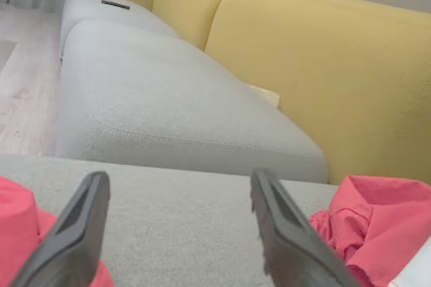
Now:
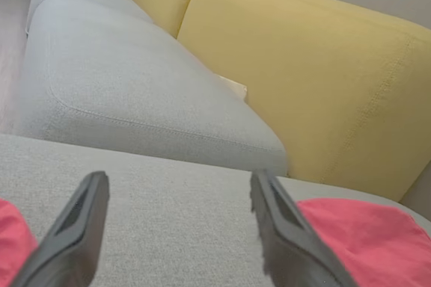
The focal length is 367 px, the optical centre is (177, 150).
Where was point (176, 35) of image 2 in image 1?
[204, 48]
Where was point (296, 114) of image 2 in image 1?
[333, 119]
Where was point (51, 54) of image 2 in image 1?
[88, 78]
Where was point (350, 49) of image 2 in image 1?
[385, 50]
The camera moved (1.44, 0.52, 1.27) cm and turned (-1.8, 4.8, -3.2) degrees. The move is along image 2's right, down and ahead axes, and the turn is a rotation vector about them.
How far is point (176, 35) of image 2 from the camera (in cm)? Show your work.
Same point in image 1: (204, 48)
Lens distortion: small
Corrected for the turn = (204, 48) rotated by (1.8, -4.8, 3.2) degrees = (179, 37)
Parallax in x = 179 - 176 = 3 px, too small to triangulate
Depth ≈ 172.1 cm
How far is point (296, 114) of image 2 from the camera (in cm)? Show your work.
Same point in image 1: (333, 119)
Lens distortion: small
Corrected for the turn = (333, 119) rotated by (1.8, -4.8, 3.2) degrees = (300, 116)
Parallax in x = 300 - 296 = 4 px, too small to triangulate
Depth ≈ 89.6 cm
